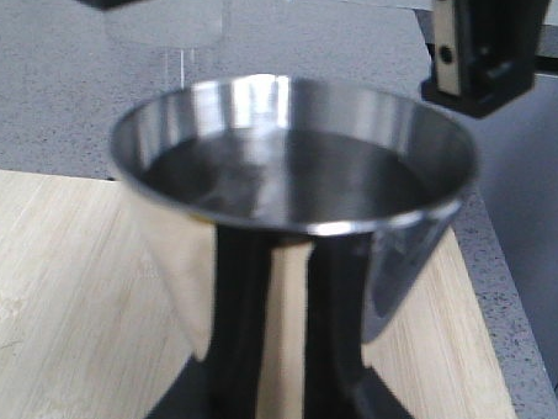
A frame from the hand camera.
The distance from the camera to the steel jigger near 291,191 is 3.9 in.
From where the picture was taken, the spot at pixel 163,75 is about 19.9 in away.
Between the spot at pixel 237,46 and the spot at pixel 345,12, the one that lies farther from the camera is the spot at pixel 345,12.
When the spot at pixel 91,332 and the spot at pixel 168,202 are compared by camera distance, the farther is the spot at pixel 91,332.
Of the spot at pixel 465,89 and the spot at pixel 90,70, the one farther from the camera is the spot at pixel 90,70.
